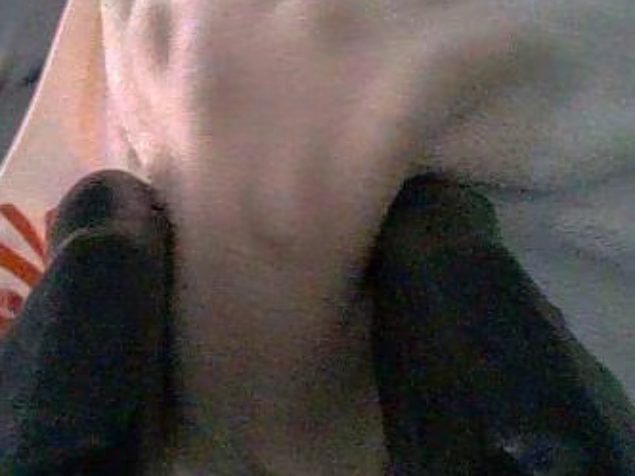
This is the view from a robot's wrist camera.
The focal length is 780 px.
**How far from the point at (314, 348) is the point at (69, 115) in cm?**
Approx. 6.8 centimetres

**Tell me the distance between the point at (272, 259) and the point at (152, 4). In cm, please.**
Approx. 4.1 centimetres

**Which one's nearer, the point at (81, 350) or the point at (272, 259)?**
The point at (81, 350)

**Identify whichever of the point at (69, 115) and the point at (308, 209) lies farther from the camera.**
The point at (69, 115)

